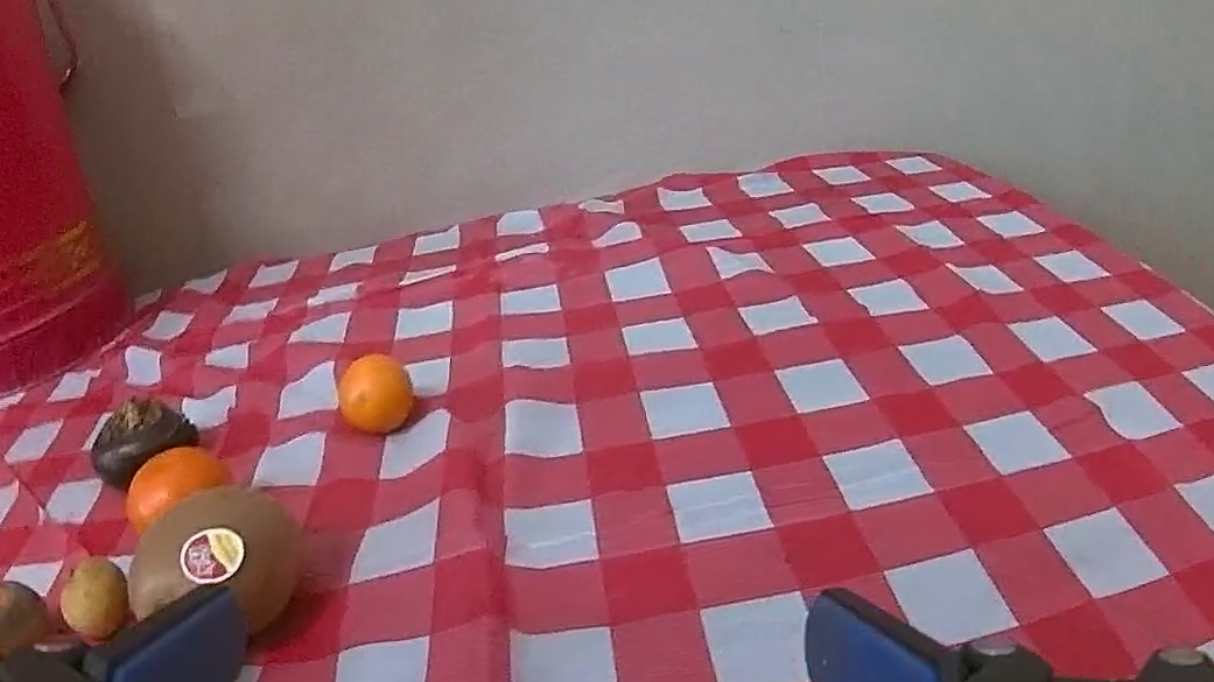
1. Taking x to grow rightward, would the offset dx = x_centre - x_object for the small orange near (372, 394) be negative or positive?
positive
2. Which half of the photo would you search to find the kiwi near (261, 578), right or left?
left
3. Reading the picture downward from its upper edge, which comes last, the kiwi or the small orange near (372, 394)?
the kiwi
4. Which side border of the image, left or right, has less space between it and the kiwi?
left
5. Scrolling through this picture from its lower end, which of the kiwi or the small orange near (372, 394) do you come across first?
the kiwi
